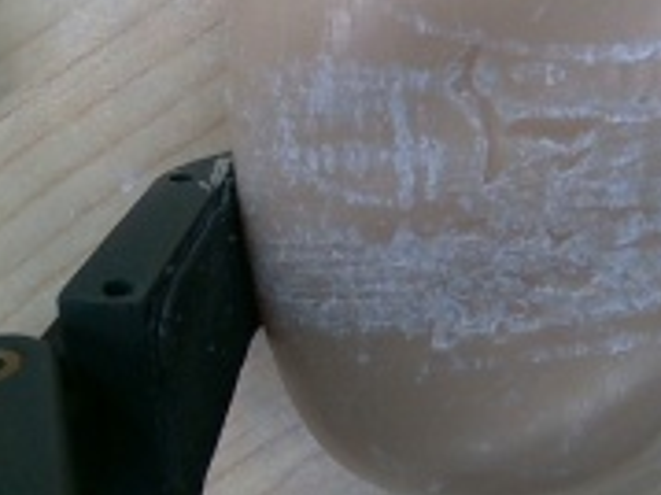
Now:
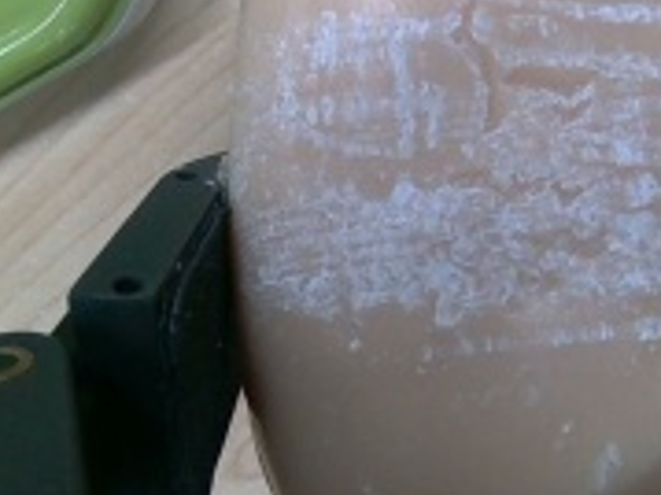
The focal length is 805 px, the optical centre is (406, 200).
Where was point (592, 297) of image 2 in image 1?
moved
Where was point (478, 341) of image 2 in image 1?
moved
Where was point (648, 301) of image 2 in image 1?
moved
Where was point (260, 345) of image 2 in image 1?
on the gripper
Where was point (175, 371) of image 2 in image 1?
on the gripper
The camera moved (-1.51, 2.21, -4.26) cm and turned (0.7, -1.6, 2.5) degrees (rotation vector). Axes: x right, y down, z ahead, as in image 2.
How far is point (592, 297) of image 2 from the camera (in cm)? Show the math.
Same point in image 1: it moved, so can't triangulate
Depth ≈ 7.4 cm
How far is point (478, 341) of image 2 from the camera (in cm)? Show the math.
Same point in image 1: it moved, so can't triangulate
Depth ≈ 7.3 cm
